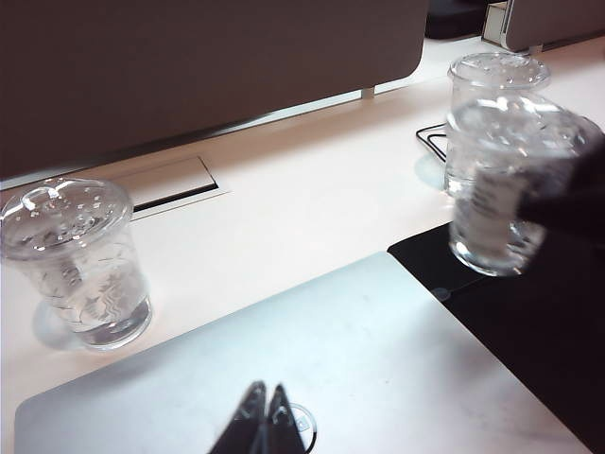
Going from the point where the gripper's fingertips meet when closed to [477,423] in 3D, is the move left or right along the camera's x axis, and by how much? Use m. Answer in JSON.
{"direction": "right", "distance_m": 0.120}

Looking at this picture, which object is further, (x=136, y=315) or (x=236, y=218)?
(x=236, y=218)

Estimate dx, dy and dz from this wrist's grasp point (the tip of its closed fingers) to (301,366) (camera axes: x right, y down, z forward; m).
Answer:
(0.002, 0.067, 0.229)

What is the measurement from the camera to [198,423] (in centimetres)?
29.4

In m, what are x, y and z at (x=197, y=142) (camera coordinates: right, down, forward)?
(-0.172, -0.130, 0.650)

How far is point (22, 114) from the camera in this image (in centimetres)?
51.9

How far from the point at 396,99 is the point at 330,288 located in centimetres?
47.1

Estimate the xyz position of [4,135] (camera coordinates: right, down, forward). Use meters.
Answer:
(-0.373, -0.113, 0.524)

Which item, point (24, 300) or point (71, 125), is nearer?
point (24, 300)

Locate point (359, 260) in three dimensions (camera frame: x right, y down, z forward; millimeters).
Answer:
(47, 31, 411)

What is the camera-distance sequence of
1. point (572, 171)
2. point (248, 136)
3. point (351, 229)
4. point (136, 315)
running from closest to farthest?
point (572, 171), point (136, 315), point (351, 229), point (248, 136)

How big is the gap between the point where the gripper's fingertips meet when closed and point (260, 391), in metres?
0.23

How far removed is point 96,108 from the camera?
1.815 ft

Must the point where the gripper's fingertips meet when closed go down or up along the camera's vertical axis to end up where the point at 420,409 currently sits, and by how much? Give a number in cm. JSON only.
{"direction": "down", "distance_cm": 8.6}

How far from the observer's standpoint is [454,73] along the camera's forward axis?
43.6 centimetres

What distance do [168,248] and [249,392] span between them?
213 mm

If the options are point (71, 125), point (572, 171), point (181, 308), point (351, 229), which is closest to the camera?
point (572, 171)

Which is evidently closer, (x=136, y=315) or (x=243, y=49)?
(x=136, y=315)

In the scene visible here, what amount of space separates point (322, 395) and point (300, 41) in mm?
503

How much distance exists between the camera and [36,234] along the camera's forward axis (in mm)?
297

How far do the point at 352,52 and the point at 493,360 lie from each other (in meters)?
0.52

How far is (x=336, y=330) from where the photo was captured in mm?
349

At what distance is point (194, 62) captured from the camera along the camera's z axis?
573 millimetres

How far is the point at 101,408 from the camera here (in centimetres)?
30.5

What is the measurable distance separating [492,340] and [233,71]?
1.561 feet

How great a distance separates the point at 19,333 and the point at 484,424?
38.9 centimetres

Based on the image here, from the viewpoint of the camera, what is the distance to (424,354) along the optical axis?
329 millimetres
